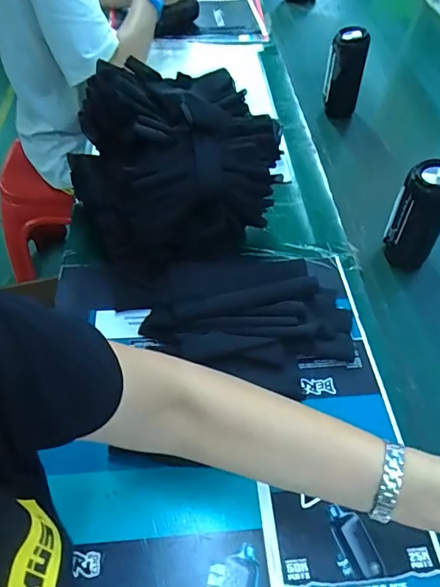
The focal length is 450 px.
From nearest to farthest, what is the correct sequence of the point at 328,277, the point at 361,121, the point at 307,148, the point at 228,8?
the point at 328,277, the point at 307,148, the point at 361,121, the point at 228,8

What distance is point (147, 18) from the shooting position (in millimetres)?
746

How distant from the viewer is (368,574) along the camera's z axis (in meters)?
0.387

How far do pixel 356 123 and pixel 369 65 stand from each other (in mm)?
344

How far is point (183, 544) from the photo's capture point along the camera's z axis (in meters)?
0.396

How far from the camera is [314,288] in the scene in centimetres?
52.9

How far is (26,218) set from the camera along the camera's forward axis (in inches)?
41.95

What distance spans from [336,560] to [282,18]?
108.3 centimetres

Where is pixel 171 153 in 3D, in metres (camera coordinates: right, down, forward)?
(-0.049, -0.142, 0.453)

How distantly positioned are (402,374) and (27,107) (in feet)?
2.778

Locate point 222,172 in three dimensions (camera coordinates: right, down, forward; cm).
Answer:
(0.3, -13.6, 50.4)

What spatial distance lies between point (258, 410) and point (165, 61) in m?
0.765

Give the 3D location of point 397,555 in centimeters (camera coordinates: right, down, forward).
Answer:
(15.7, 23.2, 39.6)

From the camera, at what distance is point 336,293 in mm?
560

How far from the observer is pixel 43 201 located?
1.063 meters

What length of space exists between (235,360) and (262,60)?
0.714 m

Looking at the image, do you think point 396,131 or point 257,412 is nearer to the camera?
point 257,412

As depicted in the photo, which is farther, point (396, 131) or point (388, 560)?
point (396, 131)

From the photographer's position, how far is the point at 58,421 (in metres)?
0.271

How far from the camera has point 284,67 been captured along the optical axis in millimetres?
895

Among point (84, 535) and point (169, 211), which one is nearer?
point (84, 535)

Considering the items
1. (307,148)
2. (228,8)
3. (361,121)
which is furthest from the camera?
(228,8)

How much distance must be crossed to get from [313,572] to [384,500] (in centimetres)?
12.0
